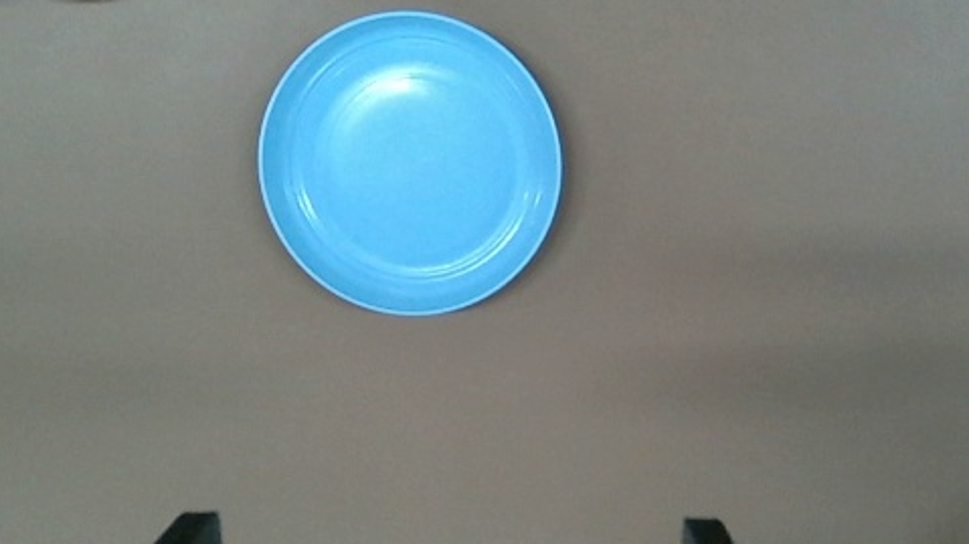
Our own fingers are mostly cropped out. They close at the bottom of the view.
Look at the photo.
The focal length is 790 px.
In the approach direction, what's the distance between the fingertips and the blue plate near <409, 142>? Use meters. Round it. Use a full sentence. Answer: The blue plate near <409, 142> lies ahead of the gripper tips, along the gripper axis, by 0.37 m.
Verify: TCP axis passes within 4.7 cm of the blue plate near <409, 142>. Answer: No.
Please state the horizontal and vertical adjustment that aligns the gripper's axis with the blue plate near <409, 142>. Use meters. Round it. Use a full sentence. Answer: The alignment correction needed for the blue plate near <409, 142> in the gripper's own frame is 0.05 m left and 0.09 m up.
